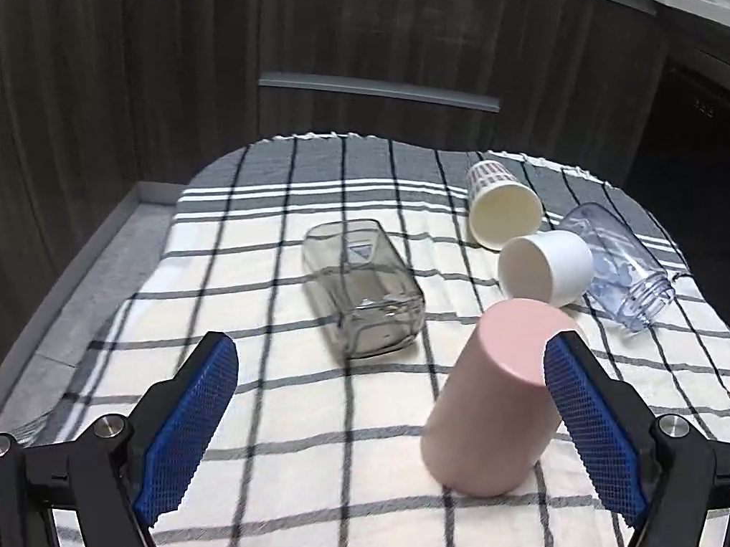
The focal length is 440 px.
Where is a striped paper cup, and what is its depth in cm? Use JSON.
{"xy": [500, 202], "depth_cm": 41.2}
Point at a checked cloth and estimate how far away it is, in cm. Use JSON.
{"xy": [325, 521], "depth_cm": 19.9}
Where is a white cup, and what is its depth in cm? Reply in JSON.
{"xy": [543, 267], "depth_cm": 32.9}
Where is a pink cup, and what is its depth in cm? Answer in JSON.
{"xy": [493, 399], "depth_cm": 18.6}
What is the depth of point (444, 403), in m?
0.22
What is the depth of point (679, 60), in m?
0.85
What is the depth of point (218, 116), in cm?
106.2
